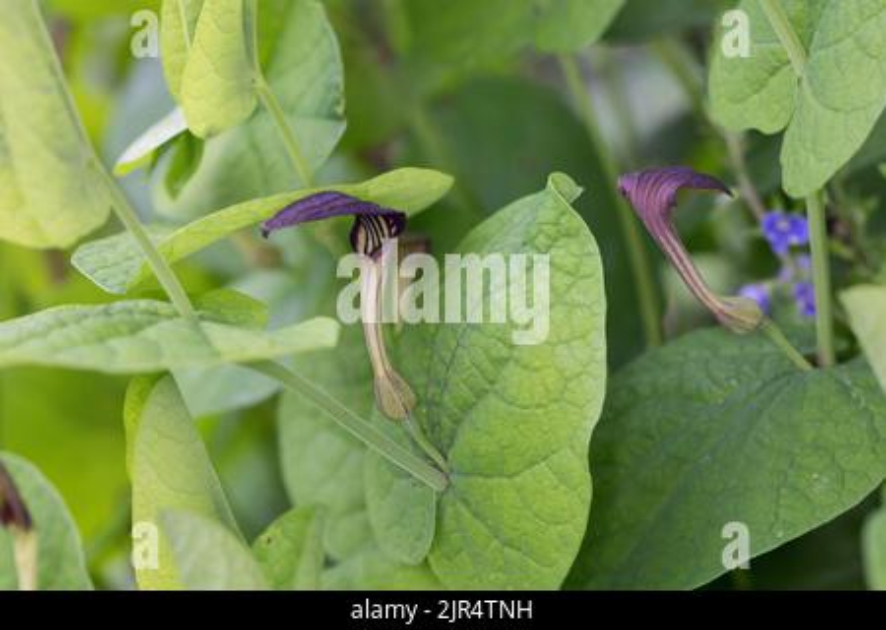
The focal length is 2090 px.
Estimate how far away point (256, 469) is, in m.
0.522
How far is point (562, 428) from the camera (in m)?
0.327
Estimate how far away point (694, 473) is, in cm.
34.7
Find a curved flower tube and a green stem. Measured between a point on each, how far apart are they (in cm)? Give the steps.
Curved flower tube: at (371, 247), depth: about 33.4 cm
Green stem: at (619, 203), depth: about 48.4 cm
Difference in the image plane: about 5.4 cm
Depth difference = 48.4 - 33.4 = 15.0 cm
Distance = sqrt(difference in the image plane^2 + depth difference^2) = sqrt(5.4^2 + 15.0^2) = 15.9 cm
